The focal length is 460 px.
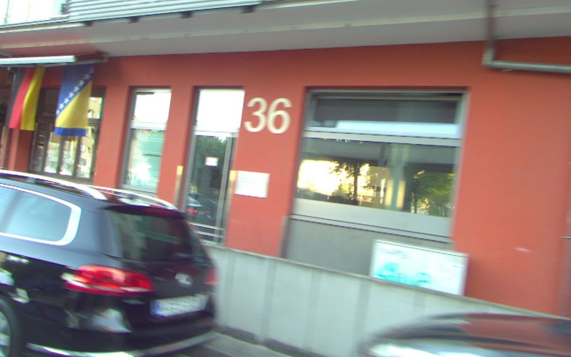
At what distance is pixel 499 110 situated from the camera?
6331 mm

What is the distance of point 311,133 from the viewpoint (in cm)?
754

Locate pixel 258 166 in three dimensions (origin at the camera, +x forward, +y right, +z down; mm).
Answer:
(7666, -466, -191)

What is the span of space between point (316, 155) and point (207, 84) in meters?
2.43

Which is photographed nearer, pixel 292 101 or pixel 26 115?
pixel 292 101

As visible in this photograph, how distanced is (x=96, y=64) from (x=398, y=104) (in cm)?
610

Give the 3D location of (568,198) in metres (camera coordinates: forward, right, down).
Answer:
(5.91, 3.44, 0.24)

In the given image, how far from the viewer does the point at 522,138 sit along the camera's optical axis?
6.18 meters

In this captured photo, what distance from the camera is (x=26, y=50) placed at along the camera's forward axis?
9655mm

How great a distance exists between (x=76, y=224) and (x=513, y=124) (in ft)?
18.0

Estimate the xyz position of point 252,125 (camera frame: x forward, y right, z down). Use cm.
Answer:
(779, -57, -87)

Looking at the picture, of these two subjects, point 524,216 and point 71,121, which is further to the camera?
point 71,121

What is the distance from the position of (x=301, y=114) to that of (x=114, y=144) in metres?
4.09

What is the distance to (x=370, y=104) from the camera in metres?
7.48

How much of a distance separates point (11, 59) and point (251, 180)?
21.4 feet

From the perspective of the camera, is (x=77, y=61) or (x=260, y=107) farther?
(x=77, y=61)

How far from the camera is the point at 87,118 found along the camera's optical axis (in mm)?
9531

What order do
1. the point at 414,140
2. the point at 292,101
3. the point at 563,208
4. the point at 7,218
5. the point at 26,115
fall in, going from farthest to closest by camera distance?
the point at 26,115 → the point at 292,101 → the point at 414,140 → the point at 563,208 → the point at 7,218

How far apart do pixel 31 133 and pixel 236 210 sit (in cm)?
629

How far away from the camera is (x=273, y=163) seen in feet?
24.8

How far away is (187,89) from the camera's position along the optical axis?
8450mm

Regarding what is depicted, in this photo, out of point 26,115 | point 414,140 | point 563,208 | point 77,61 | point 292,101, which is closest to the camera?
point 563,208

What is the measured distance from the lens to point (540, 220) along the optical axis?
599cm
